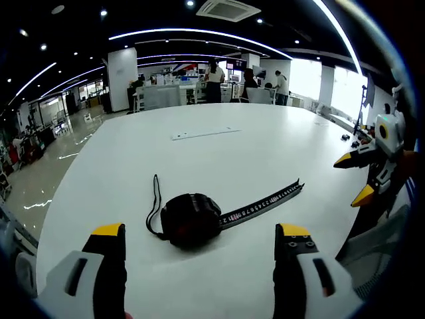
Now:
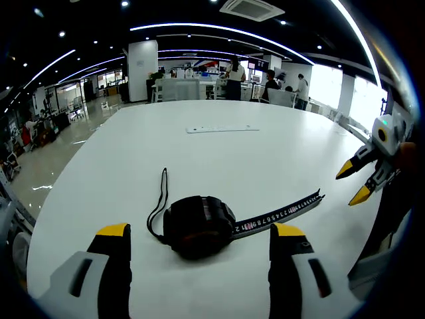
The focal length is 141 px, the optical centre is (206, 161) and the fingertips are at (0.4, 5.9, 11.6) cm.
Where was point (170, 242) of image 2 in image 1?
[168, 237]
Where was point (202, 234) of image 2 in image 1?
[194, 225]
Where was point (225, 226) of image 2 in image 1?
[212, 216]
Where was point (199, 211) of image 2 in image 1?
[189, 206]
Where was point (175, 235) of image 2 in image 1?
[172, 229]
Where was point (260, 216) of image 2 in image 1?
[244, 208]
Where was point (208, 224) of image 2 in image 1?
[197, 215]
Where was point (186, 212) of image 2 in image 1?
[179, 207]
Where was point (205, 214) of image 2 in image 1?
[195, 208]
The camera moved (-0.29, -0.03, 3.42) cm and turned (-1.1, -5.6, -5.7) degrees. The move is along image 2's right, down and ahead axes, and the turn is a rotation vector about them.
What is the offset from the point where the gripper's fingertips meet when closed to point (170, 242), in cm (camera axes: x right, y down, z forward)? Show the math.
Same point in image 1: (168, 237)
Lens distortion: too large to triangulate
Depth by eye: about 14.5 cm
Right of the camera: about -4.3 cm
Down from the camera: about 9.9 cm
From the fingertips = (right, down, depth) - fingertips = (-4.3, 9.9, 14.5) - (0.4, 5.9, 11.6) = (-4.7, 4.0, 2.9) cm
Between the fingers? no
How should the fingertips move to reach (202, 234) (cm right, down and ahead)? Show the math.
Same point in image 1: (194, 225)
Lens distortion: too large to triangulate
Depth by eye: about 13.6 cm
Right of the camera: about -0.3 cm
Down from the camera: about 7.9 cm
From the fingertips = (right, down, depth) - fingertips = (-0.3, 7.9, 13.6) - (0.4, 5.9, 11.6) = (-0.7, 2.0, 2.0) cm
Between the fingers? no
